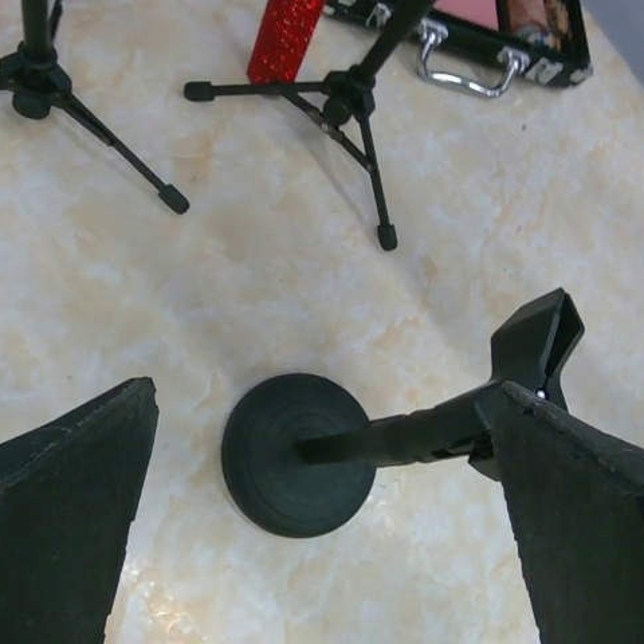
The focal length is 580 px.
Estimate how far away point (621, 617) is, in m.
0.084
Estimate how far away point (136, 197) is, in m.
0.402
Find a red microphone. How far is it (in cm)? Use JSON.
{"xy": [274, 40], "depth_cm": 42.2}
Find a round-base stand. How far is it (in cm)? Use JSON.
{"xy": [298, 497], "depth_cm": 37.7}
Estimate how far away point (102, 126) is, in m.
0.379
